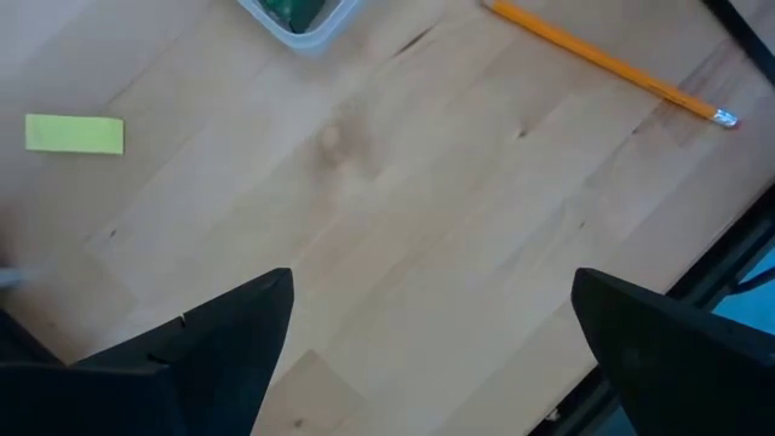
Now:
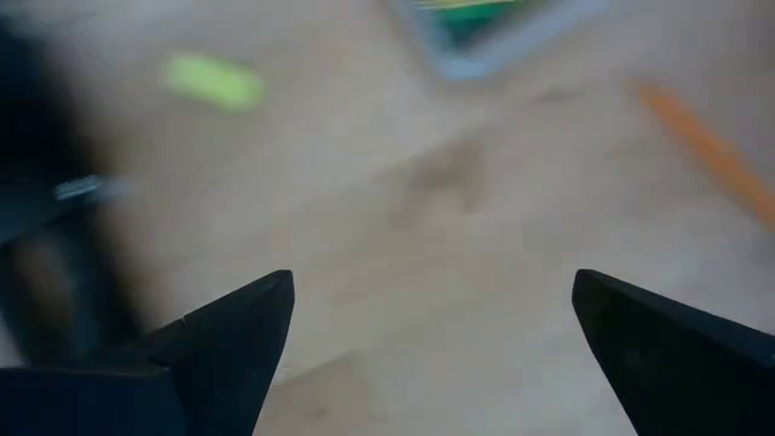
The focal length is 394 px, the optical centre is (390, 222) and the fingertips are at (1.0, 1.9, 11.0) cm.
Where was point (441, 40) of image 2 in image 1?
[277, 23]
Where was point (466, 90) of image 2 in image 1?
[326, 63]
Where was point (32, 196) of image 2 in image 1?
out of view
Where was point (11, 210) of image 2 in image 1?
out of view
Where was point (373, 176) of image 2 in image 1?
[271, 170]
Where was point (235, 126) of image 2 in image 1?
[120, 166]
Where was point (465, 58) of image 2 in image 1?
[310, 33]
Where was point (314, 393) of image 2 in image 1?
[289, 399]
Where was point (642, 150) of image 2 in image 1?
[515, 65]
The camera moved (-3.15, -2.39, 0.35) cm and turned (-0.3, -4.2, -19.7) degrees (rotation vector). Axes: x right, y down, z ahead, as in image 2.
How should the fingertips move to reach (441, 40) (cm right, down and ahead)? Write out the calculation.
In image 1: (277, 23)
Lens distortion: small
With the camera's turn undone = (277, 23) rotated by (0.3, 4.2, 19.7) degrees = (380, 1)
Shift in x = 380 − 441 = -61 px
Pixels from centre = 380 − 390 = -10 px
Depth = (focal length × move right − pixels from centre × move ahead) / shift = (394 × (-3.15) − (-10) × 0.35) / (-61) = (-1241.1 − (-3.5)) / (-61) = -1237.6 / (-61) = 20.3 cm
Right of the camera = (x − centre x) × depth / focal length = (441 − 390) × 20.3 / 394 = 2.6 cm
Down from the camera = (y − centre y) × depth / focal length = (40 − 222) × 20.3 / 394 = -9.4 cm
Offset = (right, down, depth) − fingertips = (2.6, -9.4, 20.3) − (1.0, 1.9, 11.0) = (1.6, -11.3, 9.3) cm
Between the fingers? no
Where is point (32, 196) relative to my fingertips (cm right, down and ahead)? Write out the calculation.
In image 1: out of view, so can't triangulate
Depth ≈ 21.9 cm
Right of the camera ≈ -20.2 cm
Down from the camera ≈ -1.5 cm
Offset = (right, down, depth) − fingertips = (-20.2, -1.5, 21.9) − (1.0, 1.9, 11.0) = (-21.2, -3.4, 10.9) cm
Between the fingers? no
